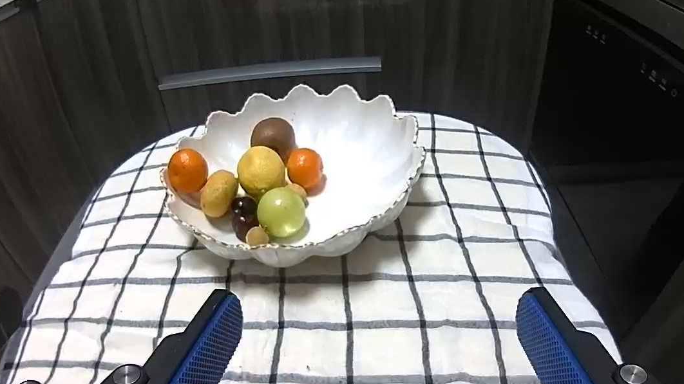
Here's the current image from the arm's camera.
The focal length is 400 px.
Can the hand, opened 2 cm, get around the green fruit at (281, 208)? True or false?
false
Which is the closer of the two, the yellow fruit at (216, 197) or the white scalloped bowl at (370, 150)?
The nearer one is the yellow fruit.
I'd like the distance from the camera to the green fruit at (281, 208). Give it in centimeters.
Its depth is about 37.2 cm.
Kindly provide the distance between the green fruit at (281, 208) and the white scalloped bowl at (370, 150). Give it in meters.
roughly 0.154 m
